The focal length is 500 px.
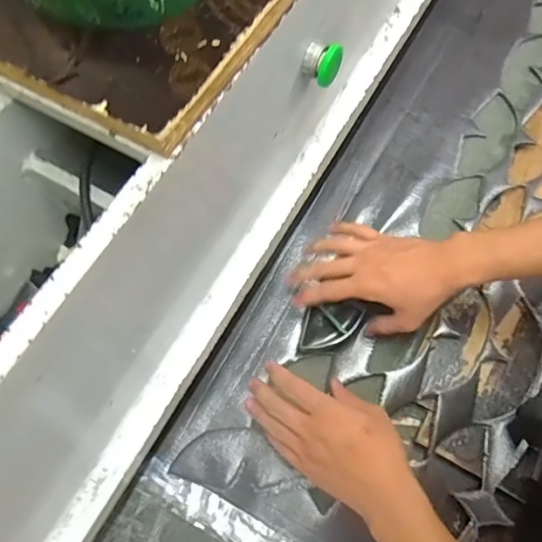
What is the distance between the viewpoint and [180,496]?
1.715 feet

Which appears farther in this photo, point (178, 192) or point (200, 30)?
point (178, 192)

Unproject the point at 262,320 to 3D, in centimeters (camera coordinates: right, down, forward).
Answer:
(-0.8, 5.5, 57.4)

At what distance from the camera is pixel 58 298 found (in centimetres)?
30.0

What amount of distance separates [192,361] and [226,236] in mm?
159

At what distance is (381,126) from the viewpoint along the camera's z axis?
2.122 feet

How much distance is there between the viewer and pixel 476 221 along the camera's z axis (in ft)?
1.952

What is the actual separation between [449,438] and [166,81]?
43.9 centimetres

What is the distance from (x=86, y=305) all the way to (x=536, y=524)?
0.484 m

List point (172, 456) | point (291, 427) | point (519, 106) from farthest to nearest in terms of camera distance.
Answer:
point (519, 106)
point (172, 456)
point (291, 427)

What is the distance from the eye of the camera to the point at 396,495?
0.422 meters

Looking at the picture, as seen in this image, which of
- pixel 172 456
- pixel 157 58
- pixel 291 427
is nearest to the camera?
pixel 157 58

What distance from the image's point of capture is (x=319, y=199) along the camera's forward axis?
630 millimetres

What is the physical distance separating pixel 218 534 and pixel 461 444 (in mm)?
256

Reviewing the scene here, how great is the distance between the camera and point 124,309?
0.567m

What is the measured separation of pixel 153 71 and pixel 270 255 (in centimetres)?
23.6

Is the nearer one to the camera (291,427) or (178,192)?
(291,427)

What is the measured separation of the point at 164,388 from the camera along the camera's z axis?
1.578 ft

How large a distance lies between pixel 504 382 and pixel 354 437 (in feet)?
0.649

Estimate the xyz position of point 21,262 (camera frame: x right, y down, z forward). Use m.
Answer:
(-0.226, -0.009, 0.485)

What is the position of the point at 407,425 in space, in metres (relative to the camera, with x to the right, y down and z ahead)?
(0.149, 0.167, 0.546)

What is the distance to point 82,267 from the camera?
12.06 inches

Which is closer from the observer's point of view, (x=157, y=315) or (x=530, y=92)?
(x=157, y=315)
